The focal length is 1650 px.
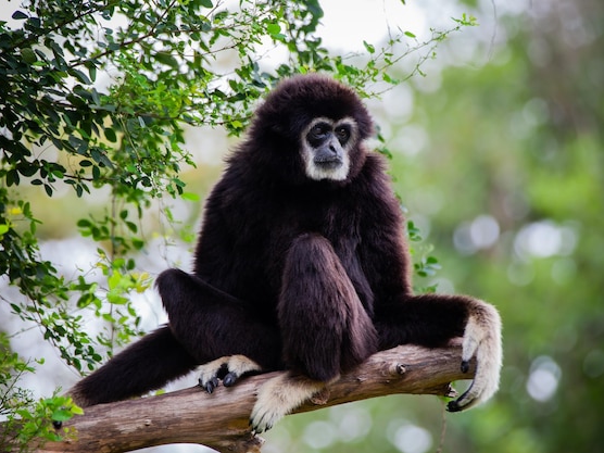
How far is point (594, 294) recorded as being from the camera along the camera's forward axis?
128 ft

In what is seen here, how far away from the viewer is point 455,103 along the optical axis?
51005mm

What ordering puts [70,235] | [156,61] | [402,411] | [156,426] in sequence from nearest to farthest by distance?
[156,426] → [156,61] → [70,235] → [402,411]

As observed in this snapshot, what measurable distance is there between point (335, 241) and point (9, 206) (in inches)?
132

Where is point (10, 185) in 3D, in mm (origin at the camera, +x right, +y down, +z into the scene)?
(-2160, -306, 12172)

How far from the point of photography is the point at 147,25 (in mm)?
12078

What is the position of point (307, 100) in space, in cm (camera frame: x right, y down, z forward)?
(5, -106, 1381)

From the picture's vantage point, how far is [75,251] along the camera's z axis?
26.5m

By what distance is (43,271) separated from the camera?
42.4 feet

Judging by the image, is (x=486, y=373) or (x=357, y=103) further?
(x=357, y=103)

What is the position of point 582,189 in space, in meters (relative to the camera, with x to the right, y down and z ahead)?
(6.80, -0.89, 39.89)

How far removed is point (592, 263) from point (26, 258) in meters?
28.7

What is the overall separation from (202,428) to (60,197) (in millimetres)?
23238

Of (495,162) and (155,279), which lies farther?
(495,162)

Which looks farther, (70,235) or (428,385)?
(70,235)

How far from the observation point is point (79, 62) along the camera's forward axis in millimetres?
11505

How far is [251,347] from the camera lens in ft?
41.5

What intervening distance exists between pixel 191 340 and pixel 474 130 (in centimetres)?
3831

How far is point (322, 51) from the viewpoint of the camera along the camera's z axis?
48.0ft

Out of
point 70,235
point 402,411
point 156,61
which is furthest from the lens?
point 402,411

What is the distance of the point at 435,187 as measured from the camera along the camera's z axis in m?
48.9

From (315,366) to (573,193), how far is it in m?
28.9

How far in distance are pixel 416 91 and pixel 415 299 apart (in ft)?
129
